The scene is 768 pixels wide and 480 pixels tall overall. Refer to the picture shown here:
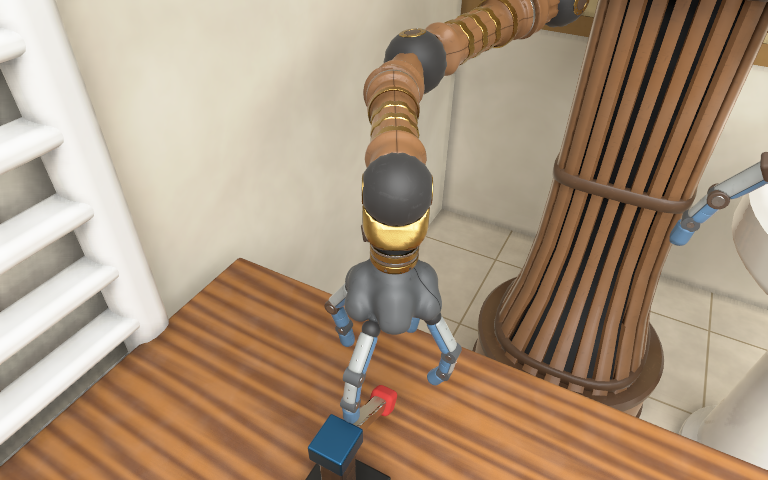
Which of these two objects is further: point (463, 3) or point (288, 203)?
point (463, 3)

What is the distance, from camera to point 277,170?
135.5 cm

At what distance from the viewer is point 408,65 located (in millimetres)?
812

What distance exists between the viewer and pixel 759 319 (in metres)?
2.204

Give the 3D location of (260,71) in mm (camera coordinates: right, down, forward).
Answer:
(-274, -373, 1180)

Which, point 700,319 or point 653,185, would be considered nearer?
point 653,185

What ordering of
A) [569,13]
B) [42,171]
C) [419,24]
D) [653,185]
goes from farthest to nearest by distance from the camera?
[419,24]
[653,185]
[569,13]
[42,171]

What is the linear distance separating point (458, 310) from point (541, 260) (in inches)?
25.13

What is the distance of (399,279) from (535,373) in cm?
115.1

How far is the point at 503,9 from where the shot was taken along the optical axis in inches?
39.67

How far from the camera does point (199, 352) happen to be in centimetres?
97.2

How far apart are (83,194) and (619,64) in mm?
1159

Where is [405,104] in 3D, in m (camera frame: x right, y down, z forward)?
(0.029, -0.181, 0.713)

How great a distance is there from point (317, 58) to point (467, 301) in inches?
50.03

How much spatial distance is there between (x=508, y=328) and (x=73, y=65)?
54.93 inches

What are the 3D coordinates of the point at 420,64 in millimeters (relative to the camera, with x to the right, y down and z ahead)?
(59, -283, 858)

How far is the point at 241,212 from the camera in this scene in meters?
1.276

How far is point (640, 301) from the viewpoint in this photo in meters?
1.561

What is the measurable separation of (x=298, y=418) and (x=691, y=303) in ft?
6.615

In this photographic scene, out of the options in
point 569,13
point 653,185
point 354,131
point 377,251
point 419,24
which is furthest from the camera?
point 419,24

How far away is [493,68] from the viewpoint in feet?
7.311

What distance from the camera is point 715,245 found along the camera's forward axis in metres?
2.201

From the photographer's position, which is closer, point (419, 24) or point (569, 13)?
point (569, 13)
